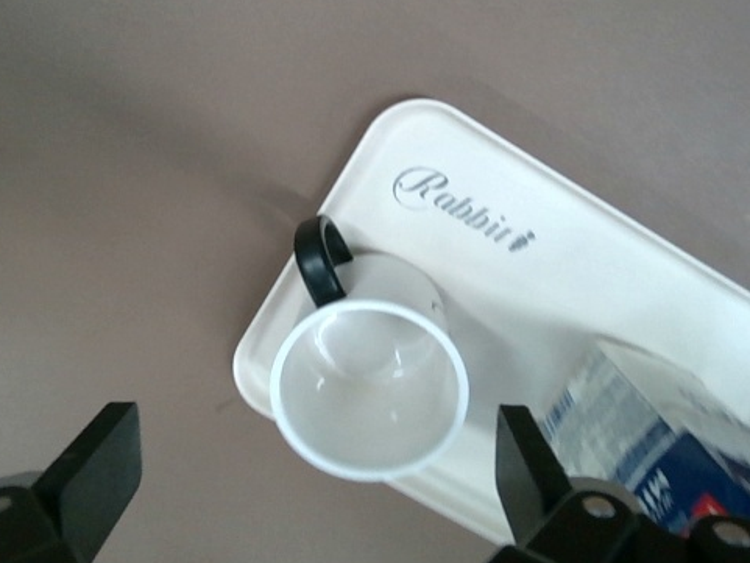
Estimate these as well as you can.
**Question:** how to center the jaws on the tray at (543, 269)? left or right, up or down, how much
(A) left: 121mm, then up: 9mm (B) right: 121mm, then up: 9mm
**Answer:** B

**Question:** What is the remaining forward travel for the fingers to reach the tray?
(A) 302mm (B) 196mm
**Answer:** B

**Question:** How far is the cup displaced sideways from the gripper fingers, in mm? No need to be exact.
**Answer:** Right: 19mm.

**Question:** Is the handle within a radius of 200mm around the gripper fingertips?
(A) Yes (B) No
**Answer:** A

